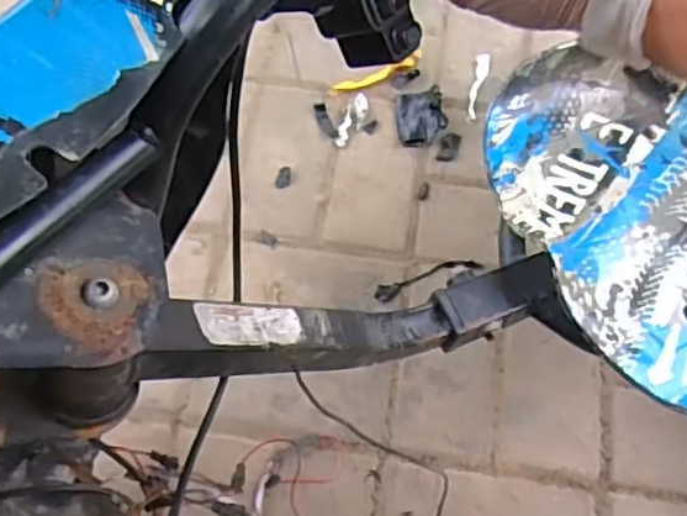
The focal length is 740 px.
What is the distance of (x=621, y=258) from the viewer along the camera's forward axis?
565mm

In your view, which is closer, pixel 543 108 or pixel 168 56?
pixel 168 56

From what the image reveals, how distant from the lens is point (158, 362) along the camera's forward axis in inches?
13.61

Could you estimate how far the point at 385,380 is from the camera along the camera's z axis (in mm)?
710

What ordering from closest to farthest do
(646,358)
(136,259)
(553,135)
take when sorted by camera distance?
(136,259) < (646,358) < (553,135)

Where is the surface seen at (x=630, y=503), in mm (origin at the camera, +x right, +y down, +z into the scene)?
(257, 219, 656)

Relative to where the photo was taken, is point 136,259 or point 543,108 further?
point 543,108

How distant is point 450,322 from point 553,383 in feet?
0.69

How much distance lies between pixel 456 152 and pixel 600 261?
28.1 centimetres

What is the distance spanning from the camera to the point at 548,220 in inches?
22.72

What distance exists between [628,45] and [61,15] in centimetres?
20.7

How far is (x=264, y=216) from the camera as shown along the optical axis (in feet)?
2.56

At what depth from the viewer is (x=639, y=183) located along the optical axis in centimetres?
60.5

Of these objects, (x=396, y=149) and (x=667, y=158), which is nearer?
(x=667, y=158)

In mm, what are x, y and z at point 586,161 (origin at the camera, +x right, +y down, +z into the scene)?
(203, -81, 613)

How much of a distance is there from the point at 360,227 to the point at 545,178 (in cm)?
23.0

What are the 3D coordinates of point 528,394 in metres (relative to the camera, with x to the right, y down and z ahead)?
(0.175, 0.129, 0.696)

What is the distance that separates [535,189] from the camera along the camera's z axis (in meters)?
0.59

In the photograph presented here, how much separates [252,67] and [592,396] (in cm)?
50.6

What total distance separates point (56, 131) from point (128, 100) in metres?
0.03

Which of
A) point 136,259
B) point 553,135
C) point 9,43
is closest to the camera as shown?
point 9,43

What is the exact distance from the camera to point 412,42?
31.4 cm

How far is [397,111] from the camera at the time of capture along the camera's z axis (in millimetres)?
821
